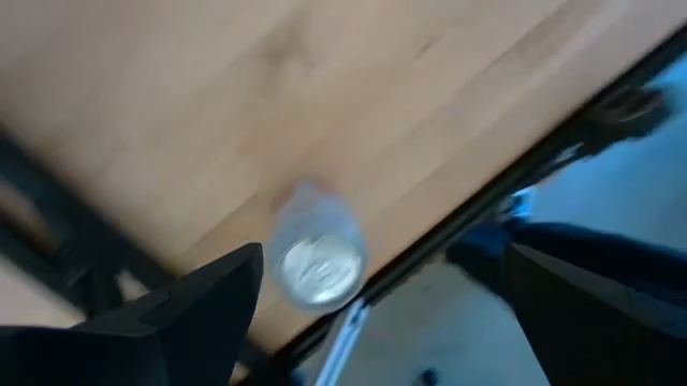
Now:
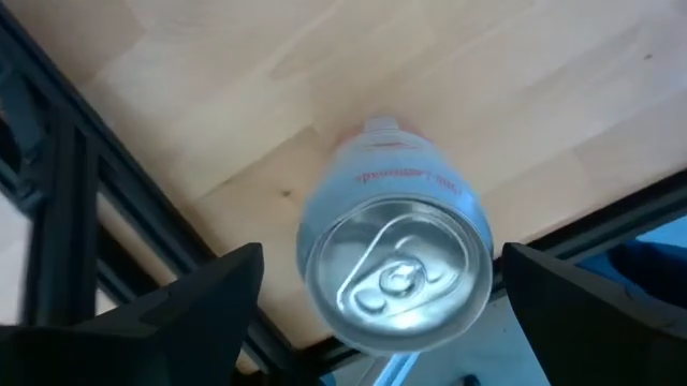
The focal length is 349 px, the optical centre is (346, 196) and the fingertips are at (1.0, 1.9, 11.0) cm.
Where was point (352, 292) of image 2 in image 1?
[298, 284]
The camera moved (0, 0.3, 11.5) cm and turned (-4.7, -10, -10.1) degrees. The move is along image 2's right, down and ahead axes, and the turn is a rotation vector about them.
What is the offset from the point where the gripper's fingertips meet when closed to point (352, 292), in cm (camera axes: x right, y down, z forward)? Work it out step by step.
Match in image 1: (298, 284)
Lens distortion: small
Without the rotation = (298, 284) rotated by (4.7, 10, 10.1) degrees = (347, 249)
Disparity in y = 249 - 292 = -43 px
Pixels from centre = 249 - 196 = 53 px
Depth = (focal length × move down - pixels from centre × move ahead) / disparity = (349 × 0.3 - 53 × 11.5) / (-43) = (104.7 - 609.5) / (-43) = -504.8 / (-43) = 11.7 cm
Right of the camera = (x - centre x) × depth / focal length = (352 - 346) × 11.7 / 349 = 0.2 cm
Down from the camera = (y - centre y) × depth / focal length = (292 - 196) × 11.7 / 349 = 3.2 cm
From the fingertips = (right, down, depth) - fingertips = (0.2, 3.2, 11.7) - (1.0, 1.9, 11.0) = (-0.8, 1.3, 0.7) cm
Would closing now pinch that exact spot? maybe
